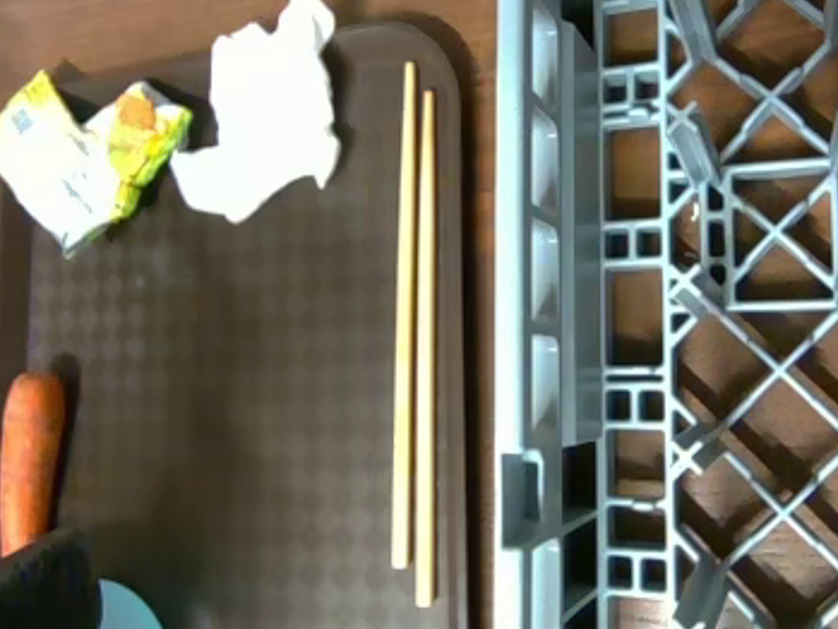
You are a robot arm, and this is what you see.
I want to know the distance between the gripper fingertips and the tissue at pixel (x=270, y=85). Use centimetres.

Approximately 34.2 cm.

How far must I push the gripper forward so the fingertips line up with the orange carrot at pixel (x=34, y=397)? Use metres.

Approx. 0.289 m.

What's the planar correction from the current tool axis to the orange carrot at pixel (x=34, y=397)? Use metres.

Go 0.261 m left and 0.147 m down.

